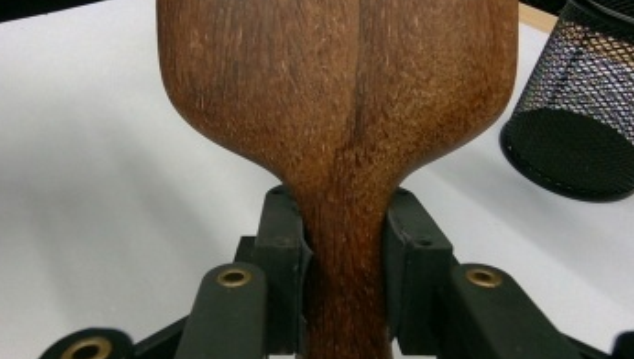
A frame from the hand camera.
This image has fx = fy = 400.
Q: Which one is deeper in the image, point column 479, row 17 or point column 622, row 32?
A: point column 622, row 32
Q: Which one is deeper in the image, point column 539, row 345 or point column 420, row 215?
A: point column 420, row 215
Q: Which one is deeper in the image, point column 292, row 110 or point column 554, row 116?
A: point column 554, row 116
Q: Along the viewing direction, how far away is point column 429, row 255? A rough figure will do. Write numbers in words.
A: seven centimetres
